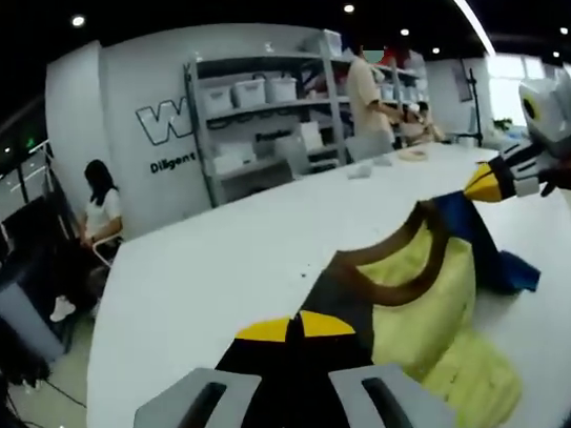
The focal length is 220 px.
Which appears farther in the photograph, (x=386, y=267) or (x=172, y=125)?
(x=172, y=125)

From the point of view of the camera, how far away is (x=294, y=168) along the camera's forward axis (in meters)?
1.918

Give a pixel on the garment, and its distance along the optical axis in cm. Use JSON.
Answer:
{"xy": [423, 297], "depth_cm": 14.9}

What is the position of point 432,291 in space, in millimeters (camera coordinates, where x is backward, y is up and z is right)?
(-151, -66, 124)

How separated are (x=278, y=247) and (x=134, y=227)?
7.408 ft

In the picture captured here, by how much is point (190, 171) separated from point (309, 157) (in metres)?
1.399

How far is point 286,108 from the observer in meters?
2.745

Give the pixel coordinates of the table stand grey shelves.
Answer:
(265,108)

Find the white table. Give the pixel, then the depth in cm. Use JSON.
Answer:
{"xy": [210, 277], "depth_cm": 46.3}

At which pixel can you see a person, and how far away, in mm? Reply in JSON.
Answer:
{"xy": [369, 103], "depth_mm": 1362}

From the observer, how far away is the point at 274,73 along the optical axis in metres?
2.555

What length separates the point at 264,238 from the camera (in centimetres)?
59.3

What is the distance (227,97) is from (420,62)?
4391 mm

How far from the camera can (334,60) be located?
7.294 feet

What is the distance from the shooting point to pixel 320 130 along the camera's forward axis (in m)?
2.875

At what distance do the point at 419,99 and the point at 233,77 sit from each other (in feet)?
11.243

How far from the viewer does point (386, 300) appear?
0.149 meters

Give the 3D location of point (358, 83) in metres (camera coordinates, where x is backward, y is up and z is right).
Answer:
(-1.385, 0.962, 0.531)

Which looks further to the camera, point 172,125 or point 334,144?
point 334,144

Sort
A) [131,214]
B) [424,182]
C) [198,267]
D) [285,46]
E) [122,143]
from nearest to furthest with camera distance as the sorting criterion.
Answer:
[198,267] → [424,182] → [122,143] → [131,214] → [285,46]

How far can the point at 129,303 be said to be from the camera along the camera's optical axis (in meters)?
0.395
